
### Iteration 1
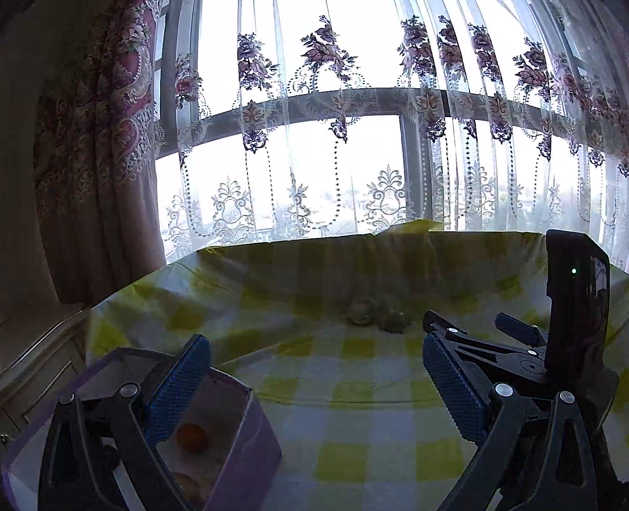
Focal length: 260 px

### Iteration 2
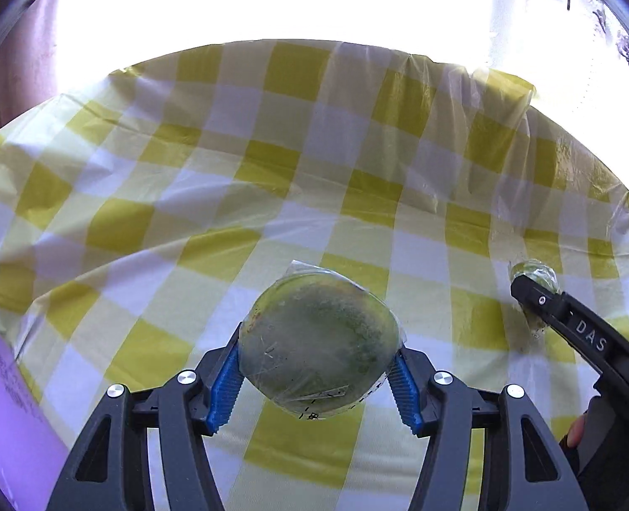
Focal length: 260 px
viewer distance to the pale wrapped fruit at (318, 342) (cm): 8.4
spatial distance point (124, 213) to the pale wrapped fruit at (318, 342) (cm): 20.7
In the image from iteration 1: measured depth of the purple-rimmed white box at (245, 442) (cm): 16.6
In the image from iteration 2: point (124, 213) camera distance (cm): 18.1
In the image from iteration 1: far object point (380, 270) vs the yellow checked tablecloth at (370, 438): point (380, 270)
